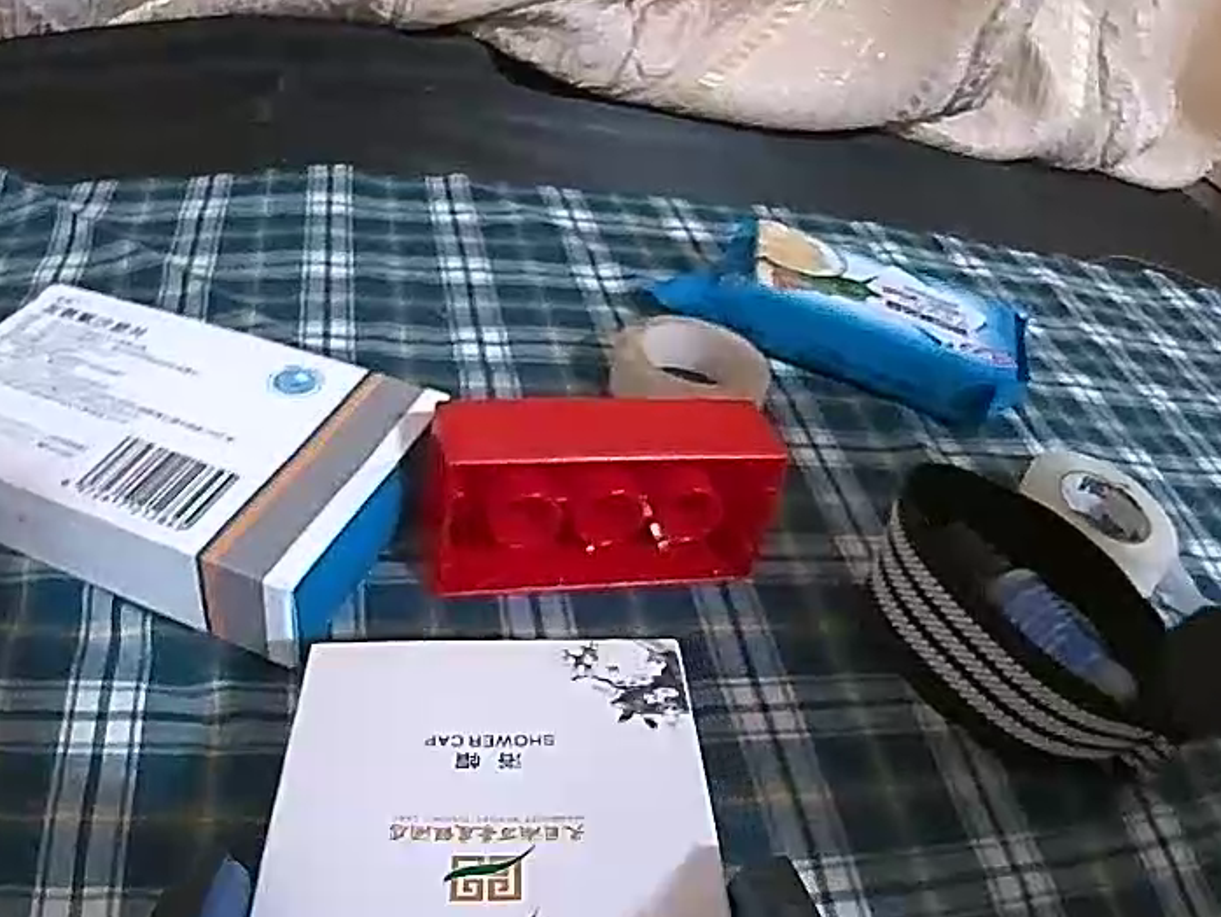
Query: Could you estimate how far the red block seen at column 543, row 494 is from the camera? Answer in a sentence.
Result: The red block seen at column 543, row 494 appears at a camera distance of 18.8 cm.
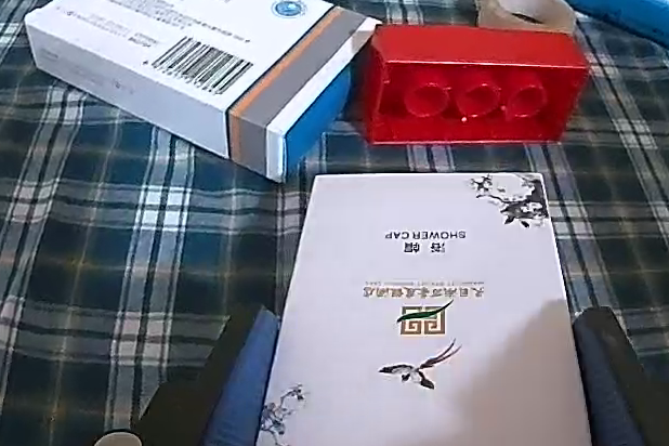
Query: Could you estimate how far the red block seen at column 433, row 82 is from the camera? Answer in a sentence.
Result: The red block seen at column 433, row 82 appears at a camera distance of 19.0 cm.
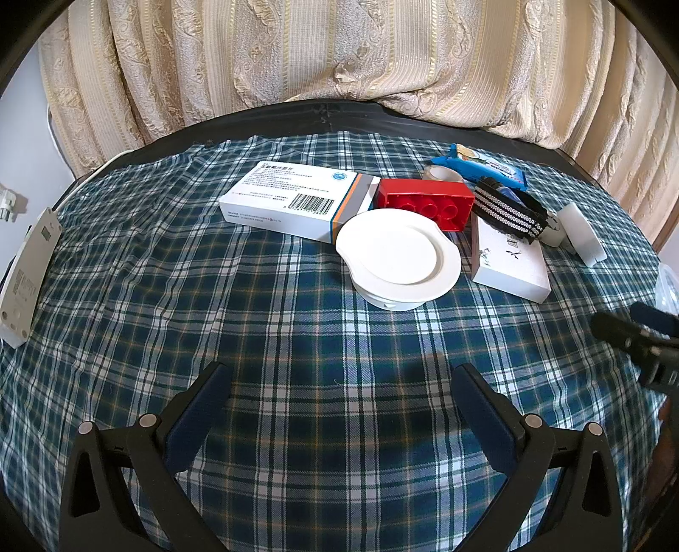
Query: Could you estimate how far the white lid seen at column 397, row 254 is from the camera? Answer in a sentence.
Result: The white lid seen at column 397, row 254 appears at a camera distance of 13.4 cm.
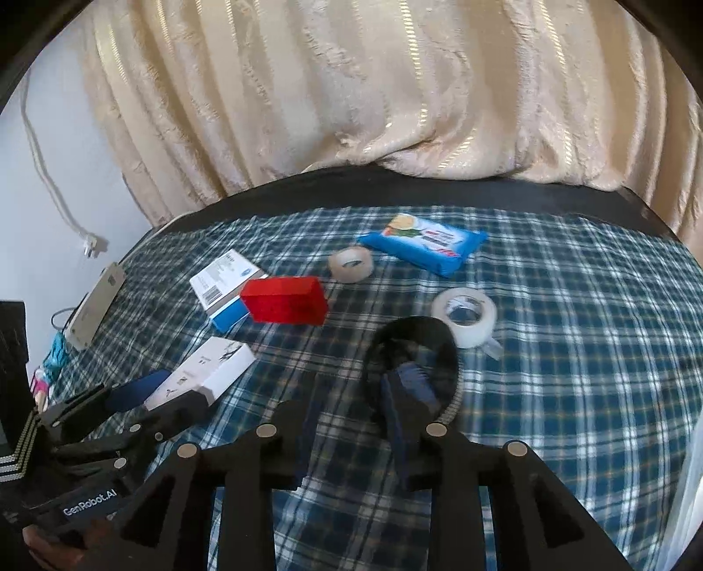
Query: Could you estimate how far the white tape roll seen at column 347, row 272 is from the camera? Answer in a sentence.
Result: The white tape roll seen at column 347, row 272 appears at a camera distance of 22.3 cm.
